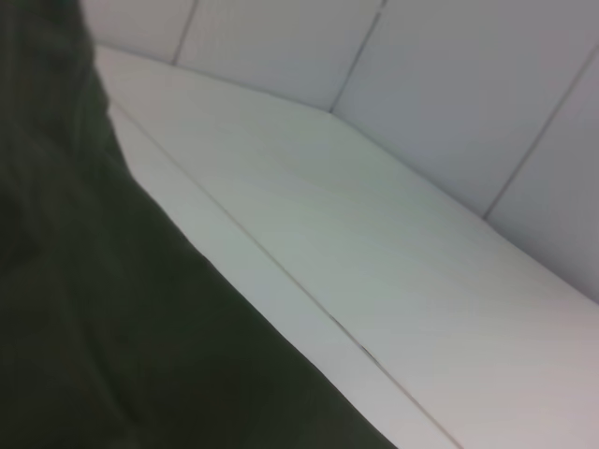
deeper object, the point at <24, 413> vs the point at <231, 178>: The point at <231, 178>.
deeper object, the point at <244, 155> vs the point at <378, 146>: The point at <378, 146>.
deeper object, the point at <477, 107> vs the point at <250, 201>: The point at <477, 107>.
range to the point at <253, 224>: 0.472 m.
3D dist the point at <244, 155> to the point at <477, 107>: 0.406 m.
range the point at <231, 178> to the point at <378, 146>: 0.471 m.
est. distance the point at <24, 413> to the point at <253, 224>: 0.277 m.
